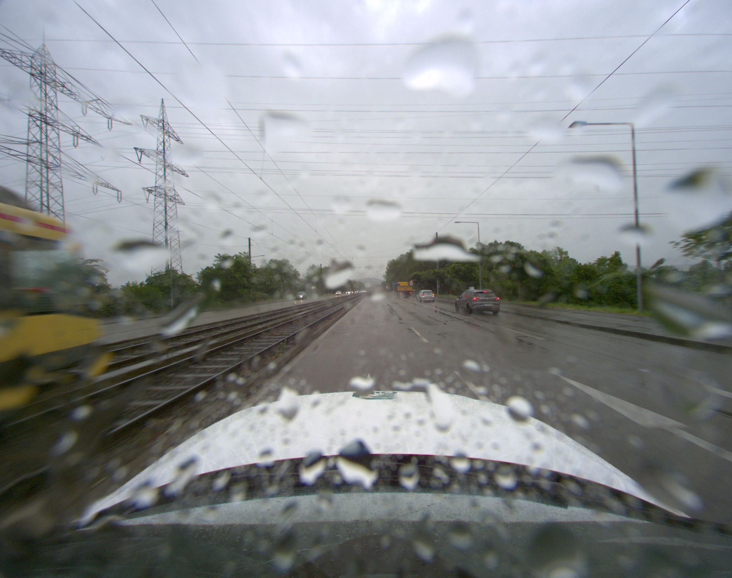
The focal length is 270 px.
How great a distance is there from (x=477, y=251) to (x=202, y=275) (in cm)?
5646

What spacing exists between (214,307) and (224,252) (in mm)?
10112

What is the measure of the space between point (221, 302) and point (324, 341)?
3675 cm

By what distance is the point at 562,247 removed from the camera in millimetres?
58638

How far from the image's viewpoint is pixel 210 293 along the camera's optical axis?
3828cm

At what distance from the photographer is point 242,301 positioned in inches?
1754

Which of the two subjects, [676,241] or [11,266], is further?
[676,241]

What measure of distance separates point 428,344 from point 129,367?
293 inches

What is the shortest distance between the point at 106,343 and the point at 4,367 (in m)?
1.68

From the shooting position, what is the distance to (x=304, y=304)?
32.5 m

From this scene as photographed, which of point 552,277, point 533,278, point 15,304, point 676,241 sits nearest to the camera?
point 15,304

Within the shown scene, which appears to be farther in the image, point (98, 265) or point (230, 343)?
point (230, 343)

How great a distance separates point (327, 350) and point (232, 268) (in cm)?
3935

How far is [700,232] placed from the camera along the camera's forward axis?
10124 mm

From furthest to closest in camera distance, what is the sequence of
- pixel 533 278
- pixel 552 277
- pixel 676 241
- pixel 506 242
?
pixel 506 242
pixel 533 278
pixel 552 277
pixel 676 241

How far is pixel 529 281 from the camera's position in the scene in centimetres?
2473

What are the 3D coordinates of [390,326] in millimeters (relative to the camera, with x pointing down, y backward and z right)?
(1587, -11300, 815)

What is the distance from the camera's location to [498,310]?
14784mm

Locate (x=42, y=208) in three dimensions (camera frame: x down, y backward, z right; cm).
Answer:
(-135, -473, -568)

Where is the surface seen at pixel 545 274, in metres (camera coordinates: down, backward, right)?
(-0.97, -21.08, 13.41)

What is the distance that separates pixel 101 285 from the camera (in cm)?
539

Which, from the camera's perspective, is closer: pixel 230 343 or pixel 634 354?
pixel 634 354

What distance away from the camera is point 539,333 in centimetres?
895
